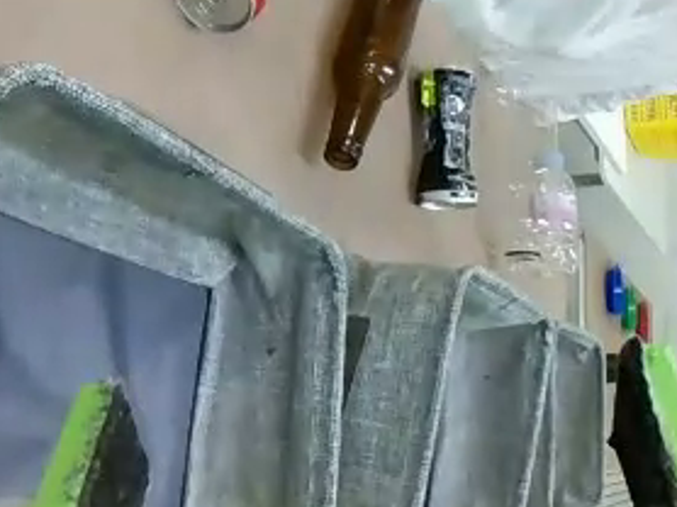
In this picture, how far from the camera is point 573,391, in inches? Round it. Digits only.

45

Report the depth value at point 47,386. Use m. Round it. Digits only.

0.40

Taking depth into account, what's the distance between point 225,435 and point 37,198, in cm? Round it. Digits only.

19

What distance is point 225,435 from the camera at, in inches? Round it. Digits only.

20

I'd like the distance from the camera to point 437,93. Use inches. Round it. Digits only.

31

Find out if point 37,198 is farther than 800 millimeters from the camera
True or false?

False

